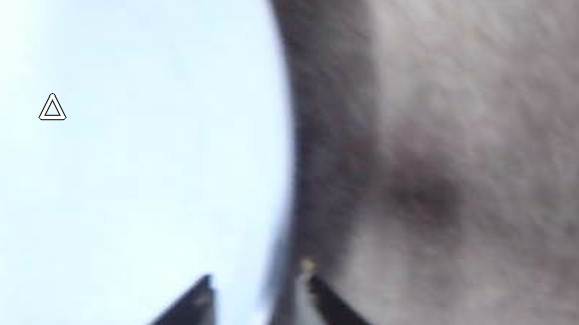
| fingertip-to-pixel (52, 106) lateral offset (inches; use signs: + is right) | -2.6 |
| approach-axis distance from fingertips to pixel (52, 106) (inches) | 3.9 |
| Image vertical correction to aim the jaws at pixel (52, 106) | up |
